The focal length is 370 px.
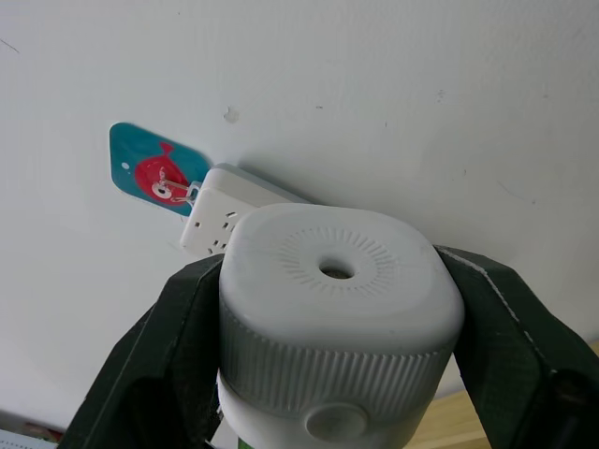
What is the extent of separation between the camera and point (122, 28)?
0.17 meters

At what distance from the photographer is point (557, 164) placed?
17.4cm

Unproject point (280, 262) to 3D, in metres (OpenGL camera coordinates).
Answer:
(-0.005, -0.009, -0.083)

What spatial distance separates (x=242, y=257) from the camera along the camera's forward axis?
82 millimetres

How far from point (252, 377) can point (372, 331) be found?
0.03m

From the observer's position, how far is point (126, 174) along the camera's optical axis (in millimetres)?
231

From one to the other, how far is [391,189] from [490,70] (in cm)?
7.5

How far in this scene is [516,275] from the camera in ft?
0.24

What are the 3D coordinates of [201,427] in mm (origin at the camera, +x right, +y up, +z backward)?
(-20, -40, -70)

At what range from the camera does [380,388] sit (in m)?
0.07

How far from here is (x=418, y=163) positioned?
0.19 m

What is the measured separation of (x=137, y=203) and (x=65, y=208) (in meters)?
0.07

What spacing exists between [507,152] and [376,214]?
10.5cm

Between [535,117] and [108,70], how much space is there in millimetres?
210

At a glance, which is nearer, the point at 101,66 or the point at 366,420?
the point at 366,420

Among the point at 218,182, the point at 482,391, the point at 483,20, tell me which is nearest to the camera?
the point at 482,391

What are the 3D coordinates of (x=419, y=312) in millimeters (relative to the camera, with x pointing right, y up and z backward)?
(23, -18, -72)

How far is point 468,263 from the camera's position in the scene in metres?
0.08

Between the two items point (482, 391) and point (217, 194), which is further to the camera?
point (217, 194)

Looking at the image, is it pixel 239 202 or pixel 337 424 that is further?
pixel 239 202

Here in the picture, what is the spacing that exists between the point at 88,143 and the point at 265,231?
0.601ft

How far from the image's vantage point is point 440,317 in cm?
7.2

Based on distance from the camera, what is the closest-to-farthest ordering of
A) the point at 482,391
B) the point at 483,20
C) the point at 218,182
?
the point at 482,391, the point at 483,20, the point at 218,182
